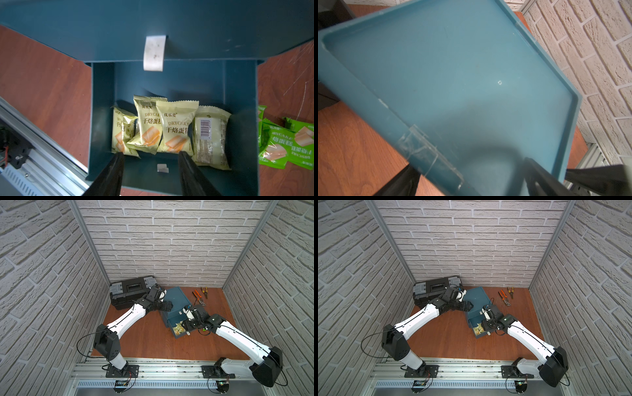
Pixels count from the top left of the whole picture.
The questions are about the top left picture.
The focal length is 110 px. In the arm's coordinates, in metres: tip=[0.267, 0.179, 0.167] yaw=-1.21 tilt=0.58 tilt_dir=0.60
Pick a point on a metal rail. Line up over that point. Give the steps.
Metal rail: at (34, 161)
Where the gripper would land: (159, 139)
Error right in the image ≈ -0.357 m
Error up in the image ≈ -0.098 m
Image right, in the arm's axes = (cos(yaw), sin(yaw)) = (cos(-1.21), sin(-1.21)) = (0.353, -0.936)
Image up, in the arm's axes = (-sin(yaw), cos(yaw)) = (0.936, 0.353)
Move = error right · image right + error up · image up = -0.357 · (0.353, -0.936) + (-0.098) · (0.936, 0.353) = (-0.218, 0.300) m
Target = tip + move = (0.267, 0.179) + (-0.218, 0.300) = (0.049, 0.479) m
Length of the move = √((-0.218)² + 0.300²) = 0.371 m
Lined up already (within 0.02 m)? 0.371 ≥ 0.02, so no
